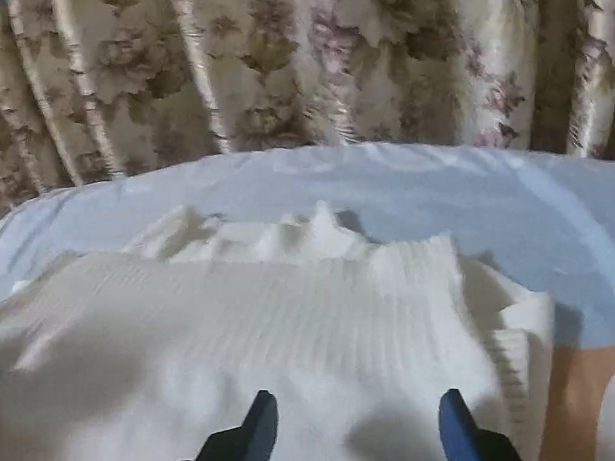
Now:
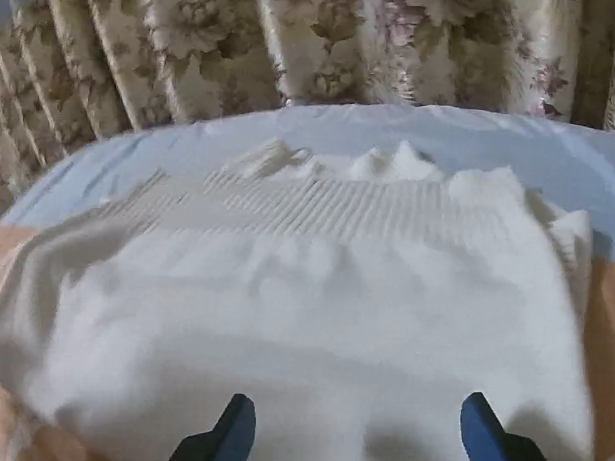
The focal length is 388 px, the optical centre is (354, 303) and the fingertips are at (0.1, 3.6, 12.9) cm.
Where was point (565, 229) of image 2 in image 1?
[516, 331]
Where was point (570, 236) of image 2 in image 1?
[522, 340]
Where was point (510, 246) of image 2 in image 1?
[439, 371]
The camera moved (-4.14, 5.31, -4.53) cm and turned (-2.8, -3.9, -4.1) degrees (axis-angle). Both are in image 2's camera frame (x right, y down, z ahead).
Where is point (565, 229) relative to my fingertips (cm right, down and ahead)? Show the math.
Match in image 1: (516, 331)
Lens distortion: too large to triangulate
Depth by eye ≈ 19.6 cm
Right of the camera ≈ 12.1 cm
Down from the camera ≈ -4.2 cm
From the fingertips = (right, down, depth) - fingertips = (12.1, -4.2, 19.6) - (0.1, 3.6, 12.9) = (12.0, -7.8, 6.7) cm
Between the fingers? no
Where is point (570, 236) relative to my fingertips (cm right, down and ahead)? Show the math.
Match in image 1: (522, 340)
Lens distortion: too large to triangulate
Depth by eye ≈ 19.1 cm
Right of the camera ≈ 12.2 cm
Down from the camera ≈ -3.8 cm
From the fingertips = (right, down, depth) - fingertips = (12.2, -3.8, 19.1) - (0.1, 3.6, 12.9) = (12.1, -7.4, 6.2) cm
Between the fingers? no
